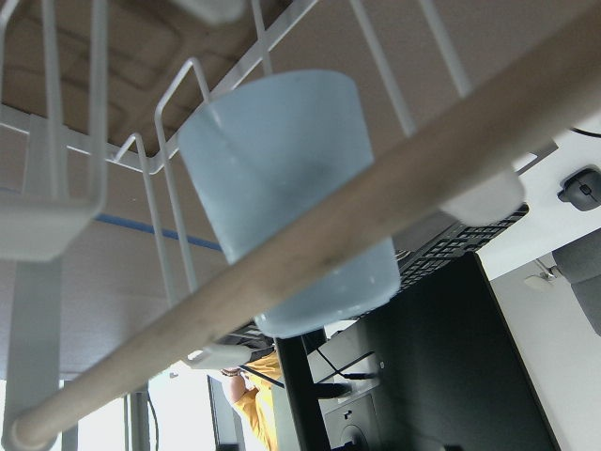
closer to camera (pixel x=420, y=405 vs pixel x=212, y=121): pixel x=212, y=121
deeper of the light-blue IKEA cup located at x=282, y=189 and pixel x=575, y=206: pixel x=575, y=206
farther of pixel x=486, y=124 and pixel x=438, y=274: pixel x=438, y=274
